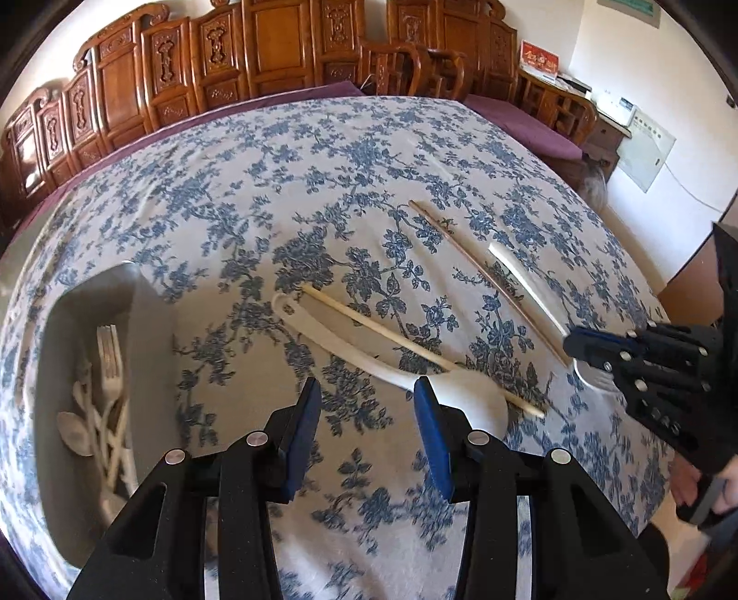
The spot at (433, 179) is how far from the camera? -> About 29.9 cm
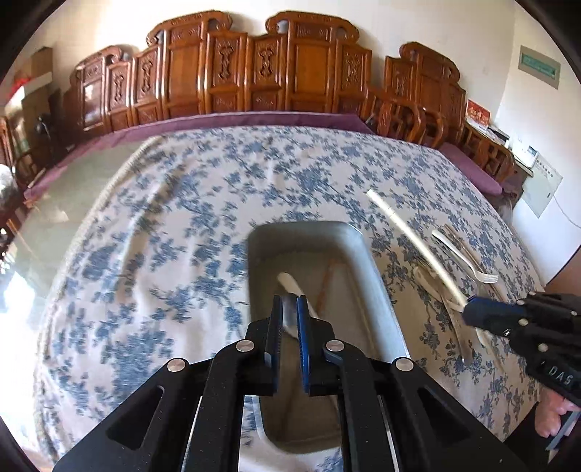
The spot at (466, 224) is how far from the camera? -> About 36.3 cm
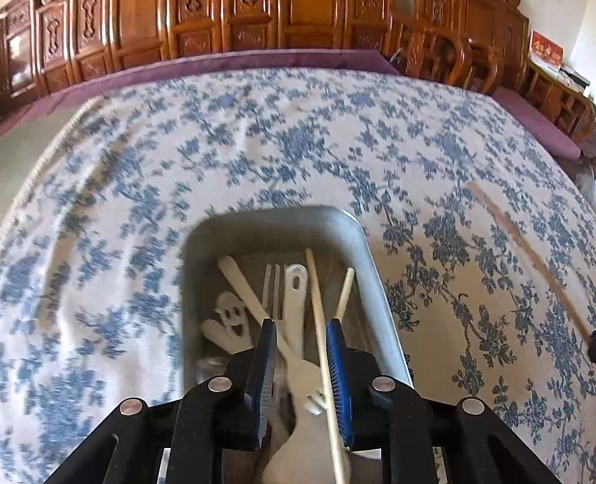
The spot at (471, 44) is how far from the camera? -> About 63.9 cm
